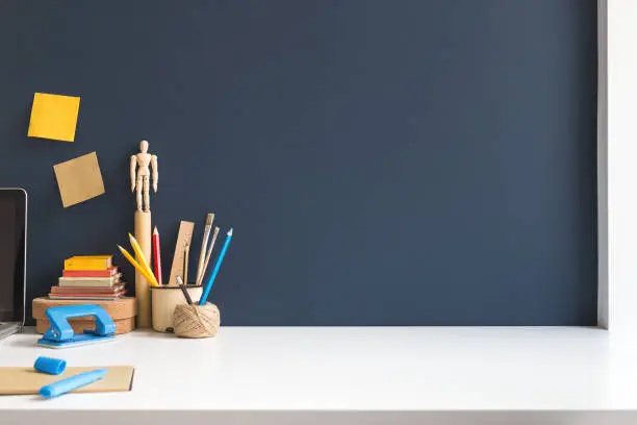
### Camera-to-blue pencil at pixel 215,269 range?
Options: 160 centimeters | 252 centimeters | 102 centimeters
160 centimeters

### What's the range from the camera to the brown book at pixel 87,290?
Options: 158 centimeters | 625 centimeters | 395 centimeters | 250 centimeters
158 centimeters

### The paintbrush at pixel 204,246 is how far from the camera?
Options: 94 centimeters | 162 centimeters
162 centimeters

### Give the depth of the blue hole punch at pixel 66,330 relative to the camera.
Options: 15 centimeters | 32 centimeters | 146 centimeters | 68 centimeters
146 centimeters

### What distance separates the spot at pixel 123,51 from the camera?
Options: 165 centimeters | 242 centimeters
165 centimeters

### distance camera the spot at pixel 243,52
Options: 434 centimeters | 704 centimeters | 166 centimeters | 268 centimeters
166 centimeters

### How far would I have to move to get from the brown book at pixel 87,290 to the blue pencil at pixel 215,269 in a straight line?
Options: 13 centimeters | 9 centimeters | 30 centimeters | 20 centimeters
20 centimeters

